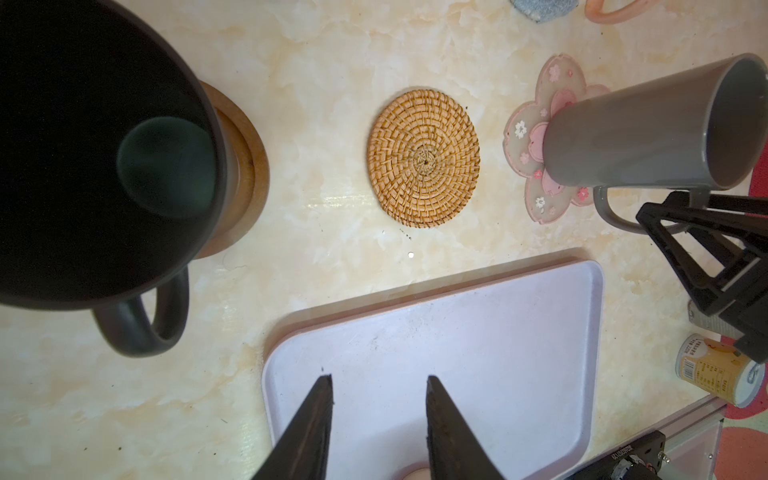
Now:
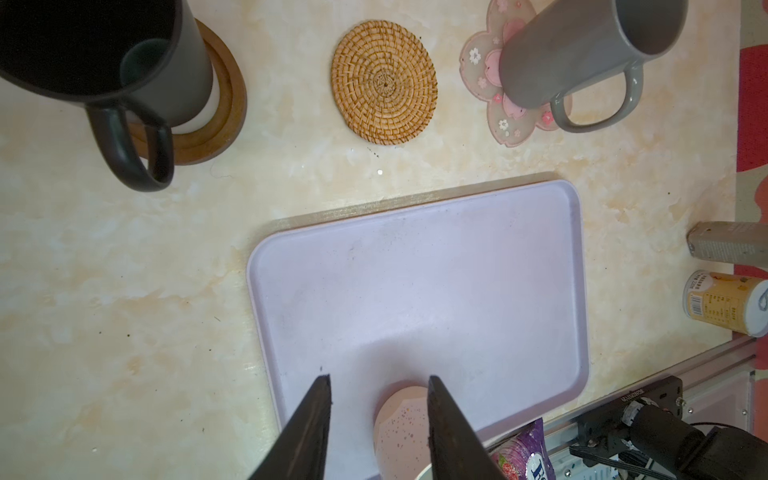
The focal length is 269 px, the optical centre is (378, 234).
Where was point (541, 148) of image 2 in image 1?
[572, 224]
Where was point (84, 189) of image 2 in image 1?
hidden
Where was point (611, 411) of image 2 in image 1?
[603, 470]
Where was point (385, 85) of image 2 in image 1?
[426, 163]
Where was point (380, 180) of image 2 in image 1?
[410, 263]
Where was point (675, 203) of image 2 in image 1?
hidden
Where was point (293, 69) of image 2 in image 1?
[325, 143]
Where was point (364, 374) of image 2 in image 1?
[377, 461]
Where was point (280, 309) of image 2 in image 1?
[295, 406]
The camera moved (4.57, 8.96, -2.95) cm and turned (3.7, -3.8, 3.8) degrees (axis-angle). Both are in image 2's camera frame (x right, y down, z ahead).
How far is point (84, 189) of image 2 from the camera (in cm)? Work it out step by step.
In image 1: hidden, so can't triangulate
Estimated depth ≈ 20.9 cm
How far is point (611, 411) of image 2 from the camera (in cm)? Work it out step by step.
In image 1: (603, 470)
Lens distortion: small, but non-square pixels can throw off triangulation
Estimated depth ≈ 37.8 cm
